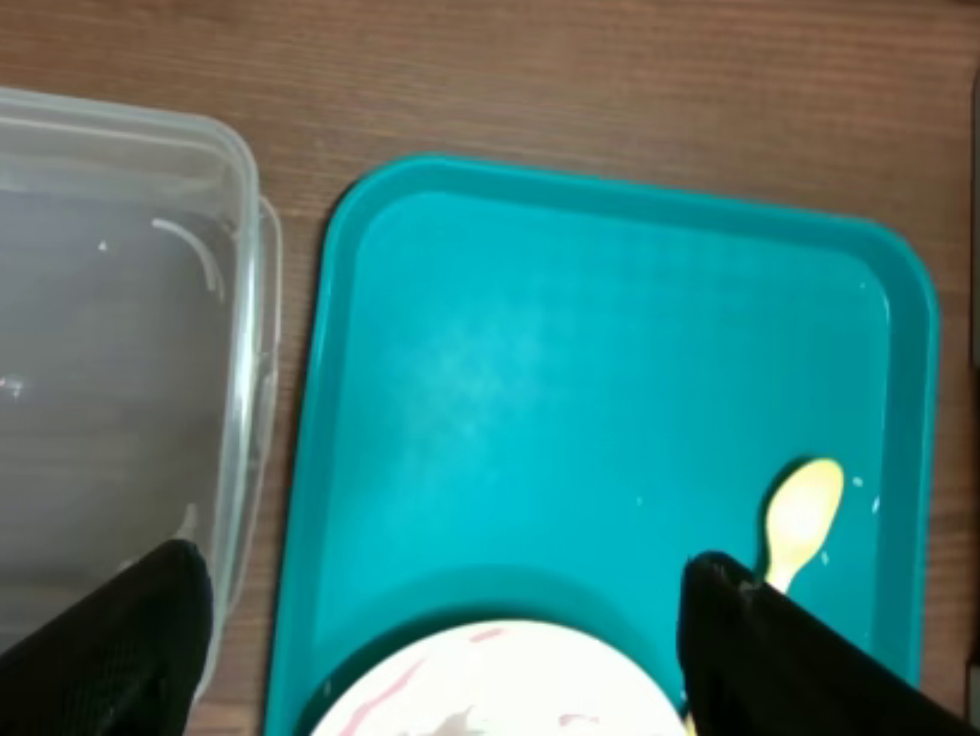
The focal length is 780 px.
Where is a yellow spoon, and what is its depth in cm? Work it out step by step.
Location: (806, 499)
Endpoints: (766, 506), (824, 535)
Apparent size = √((824 - 766)² + (535 - 506)²) = 65 px
Real size ≈ 3.2 cm
Distance from the camera = focal length · real size / apparent size = 780 · 3.2 / 65 = 38.4 cm
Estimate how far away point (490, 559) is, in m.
0.350
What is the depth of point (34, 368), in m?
0.320
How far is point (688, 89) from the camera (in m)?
0.387
